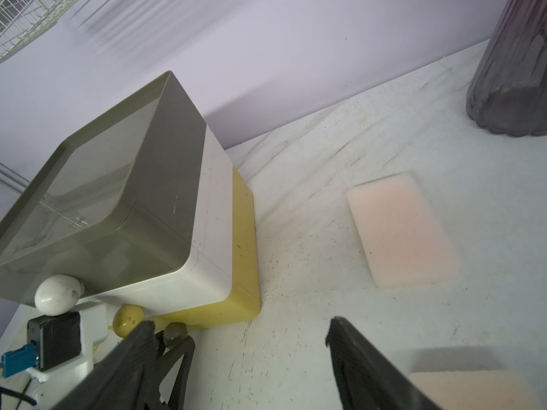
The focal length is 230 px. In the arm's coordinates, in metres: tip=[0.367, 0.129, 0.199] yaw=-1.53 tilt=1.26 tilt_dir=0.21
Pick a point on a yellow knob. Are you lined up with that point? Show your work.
Yellow knob: pixel (128, 316)
Where the gripper would land if lowered vertically: (333, 387)
Error right in the picture: about -0.154 m
Error up in the picture: about 0.045 m
Picture right, in the arm's axes = (cos(yaw), sin(yaw)) = (cos(-1.53), sin(-1.53)) = (0.041, -0.999)
Picture up, in the arm's axes = (-sin(yaw), cos(yaw)) = (0.999, 0.041)
Move = error right * picture right + error up * picture up = -0.154 * (0.041, -0.999) + 0.045 * (0.999, 0.041) = (0.039, 0.156) m
Target = tip + move = (0.367, 0.129) + (0.039, 0.156) = (0.406, 0.285) m
Distance to move = sqrt(0.039^2 + 0.156^2) = 0.161 m
Lined up (within 0.02 m)? 0.161 >= 0.02, so no
